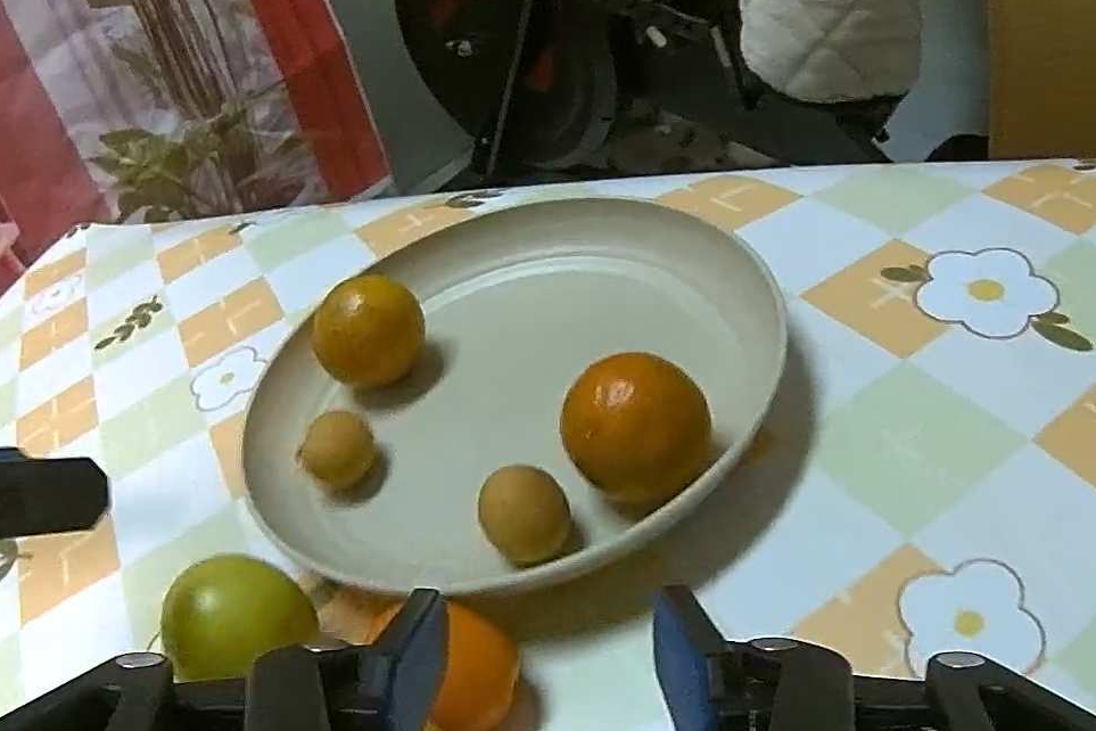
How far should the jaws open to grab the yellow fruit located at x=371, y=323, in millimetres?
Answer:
43 mm
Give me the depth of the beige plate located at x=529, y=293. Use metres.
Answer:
0.344 m
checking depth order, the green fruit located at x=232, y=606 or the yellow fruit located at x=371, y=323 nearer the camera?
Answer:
the green fruit
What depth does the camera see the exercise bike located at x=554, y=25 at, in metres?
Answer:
1.122 m
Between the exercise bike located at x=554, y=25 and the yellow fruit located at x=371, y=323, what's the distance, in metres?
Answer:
0.964 m
